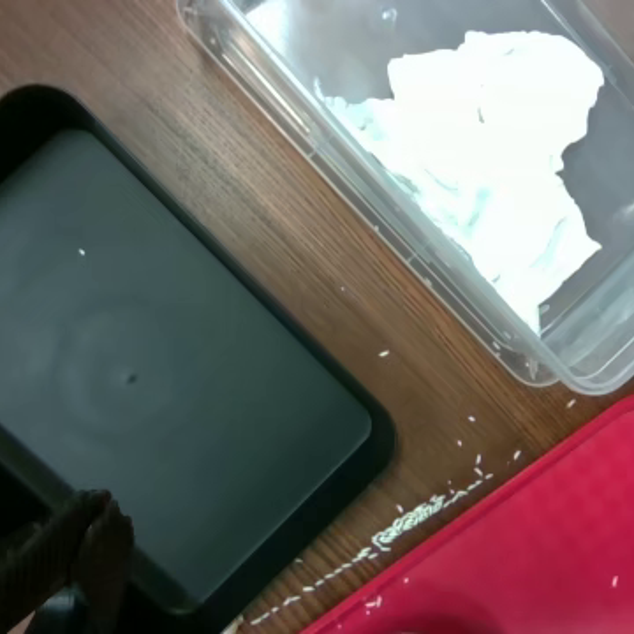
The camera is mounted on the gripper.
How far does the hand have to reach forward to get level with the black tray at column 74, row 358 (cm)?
20.6 centimetres
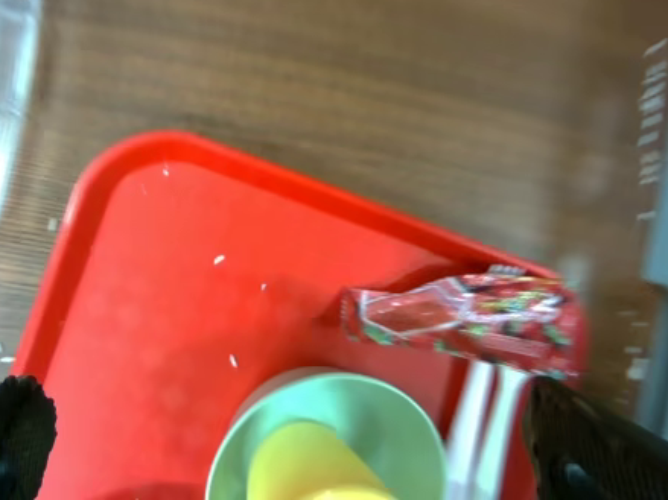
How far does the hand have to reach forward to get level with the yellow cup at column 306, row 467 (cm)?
7.7 centimetres
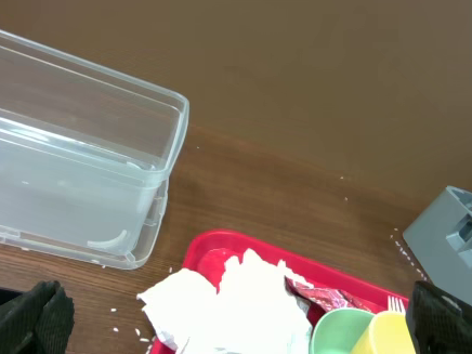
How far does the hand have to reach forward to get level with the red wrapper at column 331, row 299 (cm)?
17.9 centimetres
